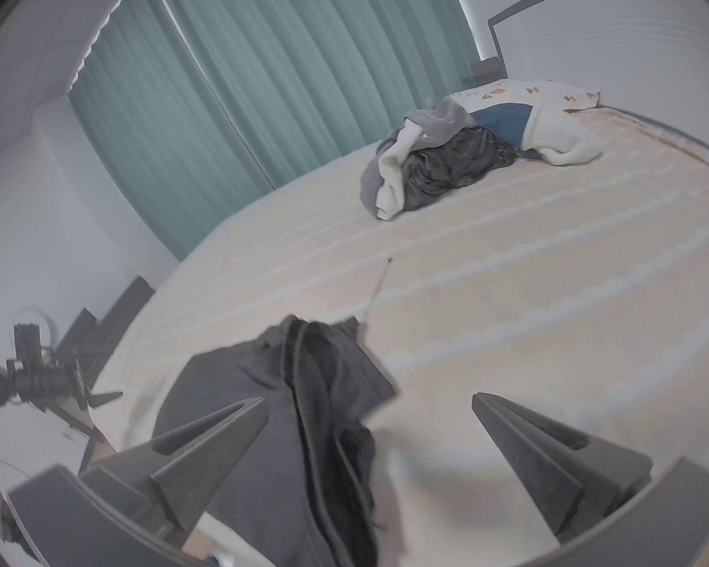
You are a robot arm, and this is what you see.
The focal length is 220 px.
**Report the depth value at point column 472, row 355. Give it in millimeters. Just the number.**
147

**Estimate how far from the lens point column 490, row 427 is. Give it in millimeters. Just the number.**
72

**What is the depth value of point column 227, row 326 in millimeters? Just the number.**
342

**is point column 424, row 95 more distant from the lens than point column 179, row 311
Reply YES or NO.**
YES.

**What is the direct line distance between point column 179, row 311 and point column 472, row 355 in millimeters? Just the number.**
696

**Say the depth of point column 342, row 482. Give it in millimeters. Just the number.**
114

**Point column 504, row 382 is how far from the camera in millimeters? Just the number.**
123

